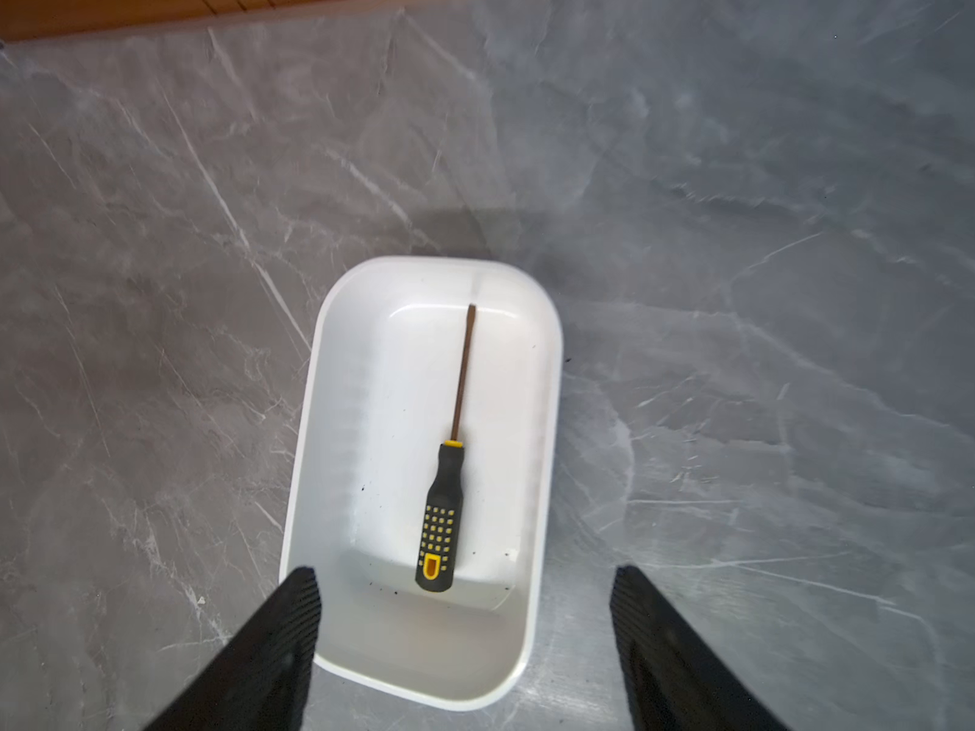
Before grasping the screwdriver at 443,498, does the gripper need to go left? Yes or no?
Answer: Yes
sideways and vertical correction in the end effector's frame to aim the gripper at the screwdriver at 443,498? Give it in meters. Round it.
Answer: 0.03 m left and 0.12 m down
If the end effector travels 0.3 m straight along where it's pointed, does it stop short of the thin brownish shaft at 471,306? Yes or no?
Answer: No
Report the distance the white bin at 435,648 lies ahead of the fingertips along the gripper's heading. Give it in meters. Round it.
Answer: 0.09 m
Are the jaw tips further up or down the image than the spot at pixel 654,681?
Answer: Up
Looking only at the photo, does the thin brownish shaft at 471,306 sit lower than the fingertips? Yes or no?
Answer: No
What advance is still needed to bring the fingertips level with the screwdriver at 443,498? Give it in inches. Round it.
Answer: 6 in
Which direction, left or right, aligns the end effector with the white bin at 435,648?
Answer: Left
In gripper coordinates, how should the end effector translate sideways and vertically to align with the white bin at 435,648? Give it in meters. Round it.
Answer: 0.03 m left and 0.18 m down
